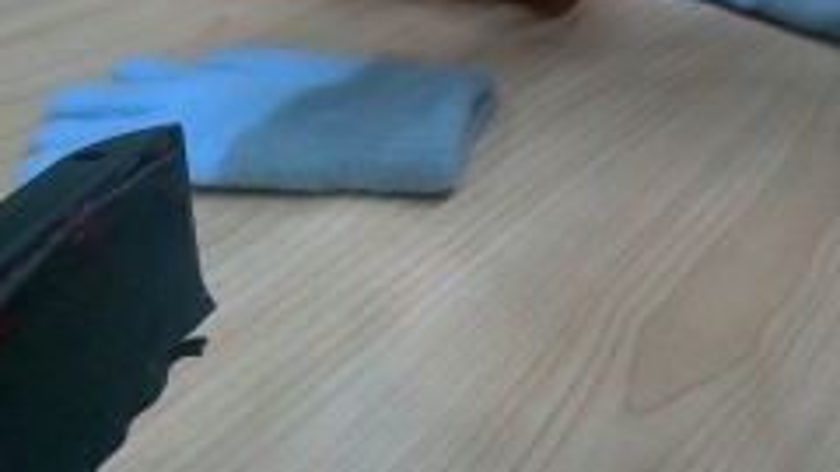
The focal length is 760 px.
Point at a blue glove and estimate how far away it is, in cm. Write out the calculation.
Location: (306, 124)
Edges: (46, 110), (479, 129)
Span in pixels = √((479 - 46)² + (129 - 110)²) = 433 px
Actual span ≈ 13.6 cm
Distance = focal length · actual span / span in pixels = 760 · 13.6 / 433 = 23.9 cm
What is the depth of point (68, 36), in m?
0.293
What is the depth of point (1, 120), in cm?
24.2
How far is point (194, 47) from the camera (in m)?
0.286
